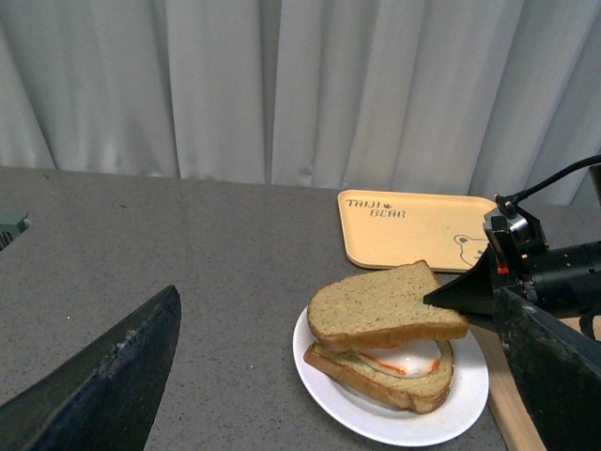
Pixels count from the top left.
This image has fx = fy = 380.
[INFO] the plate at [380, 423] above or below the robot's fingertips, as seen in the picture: Below.
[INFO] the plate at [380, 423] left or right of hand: Right.
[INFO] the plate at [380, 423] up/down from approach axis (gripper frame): Down 24.2 centimetres.
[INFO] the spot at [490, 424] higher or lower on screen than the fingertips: Lower.
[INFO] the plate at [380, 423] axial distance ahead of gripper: 11.9 centimetres.
